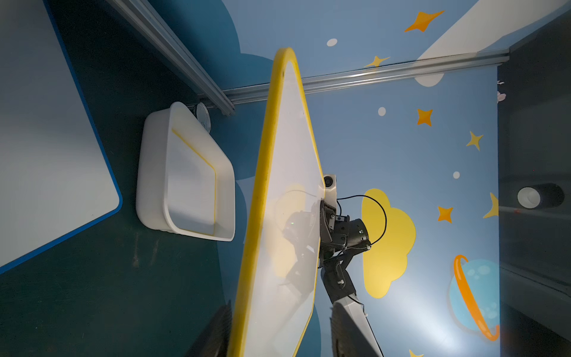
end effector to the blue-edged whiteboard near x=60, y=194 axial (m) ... 0.148
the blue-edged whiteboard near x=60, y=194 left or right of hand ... left
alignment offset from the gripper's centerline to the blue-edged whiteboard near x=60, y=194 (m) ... 0.263 left / 0.021 down
